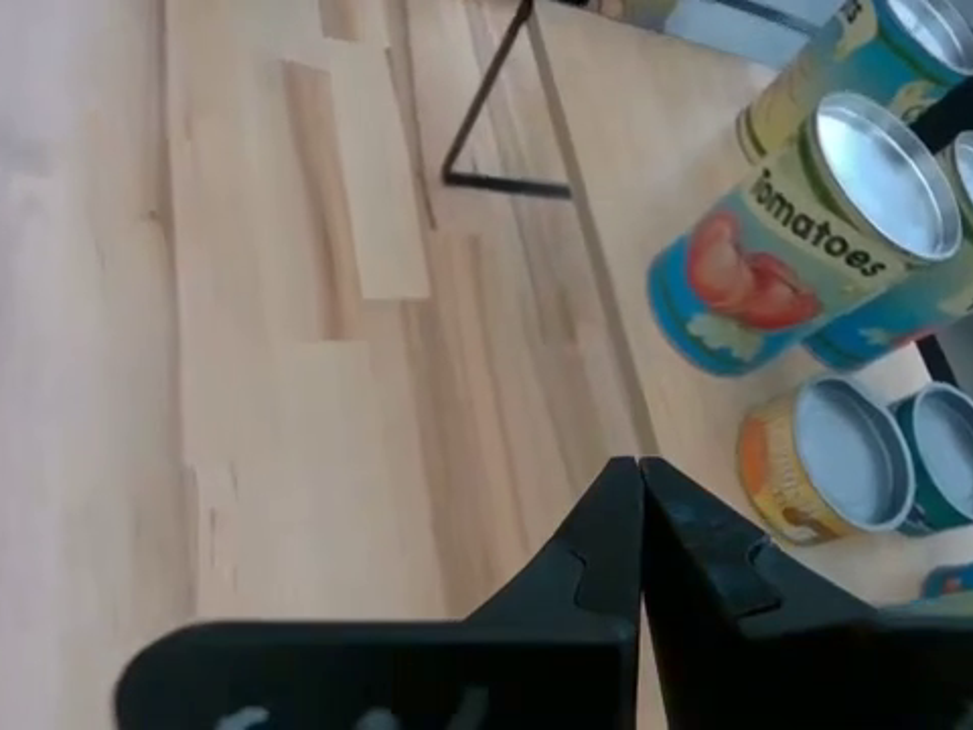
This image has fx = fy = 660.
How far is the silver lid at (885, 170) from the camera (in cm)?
22.4
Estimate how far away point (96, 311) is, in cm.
31.4
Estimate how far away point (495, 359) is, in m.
0.409
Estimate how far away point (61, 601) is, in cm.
26.5
